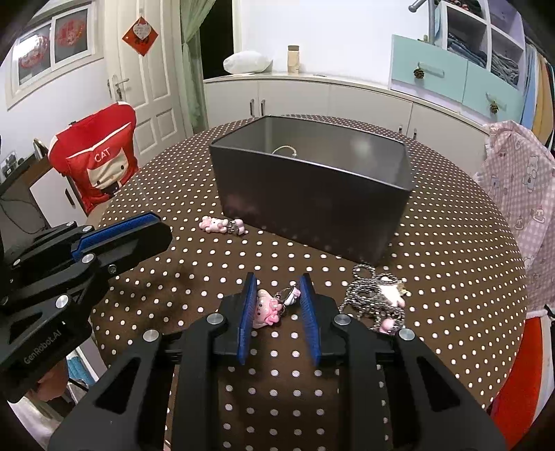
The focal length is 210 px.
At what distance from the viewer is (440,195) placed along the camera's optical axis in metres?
0.212

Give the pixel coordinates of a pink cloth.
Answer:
(520, 194)

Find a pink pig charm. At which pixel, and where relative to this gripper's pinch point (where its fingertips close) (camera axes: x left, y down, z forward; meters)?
[265, 309], offset (0.008, 0.012, -0.011)

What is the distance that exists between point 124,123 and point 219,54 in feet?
5.577

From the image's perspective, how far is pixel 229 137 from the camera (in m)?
0.162

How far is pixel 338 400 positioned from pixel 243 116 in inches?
48.67

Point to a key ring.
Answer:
(290, 295)

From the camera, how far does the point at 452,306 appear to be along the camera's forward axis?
0.111 metres

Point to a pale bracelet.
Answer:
[286, 150]

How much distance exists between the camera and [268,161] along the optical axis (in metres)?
0.129

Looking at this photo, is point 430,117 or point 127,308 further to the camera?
point 430,117

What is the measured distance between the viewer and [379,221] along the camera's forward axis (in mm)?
118

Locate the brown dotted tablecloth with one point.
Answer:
[451,264]

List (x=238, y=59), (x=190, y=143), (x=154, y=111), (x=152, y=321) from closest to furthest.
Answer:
(x=152, y=321) → (x=190, y=143) → (x=238, y=59) → (x=154, y=111)

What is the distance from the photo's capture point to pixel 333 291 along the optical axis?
5.17 inches

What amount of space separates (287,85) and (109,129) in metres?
0.841

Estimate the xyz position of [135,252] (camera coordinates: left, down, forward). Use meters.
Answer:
(0.067, 0.012, 0.086)

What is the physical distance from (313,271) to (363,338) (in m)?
0.080

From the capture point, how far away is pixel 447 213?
0.611 ft

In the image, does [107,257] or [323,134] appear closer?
[107,257]

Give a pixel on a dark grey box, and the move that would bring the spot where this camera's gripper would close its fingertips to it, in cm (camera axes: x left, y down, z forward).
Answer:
(312,194), offset (-2.1, -5.6, 0.0)

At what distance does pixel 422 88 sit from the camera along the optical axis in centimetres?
63.8

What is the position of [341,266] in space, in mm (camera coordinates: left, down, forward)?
(-46, 28, 146)
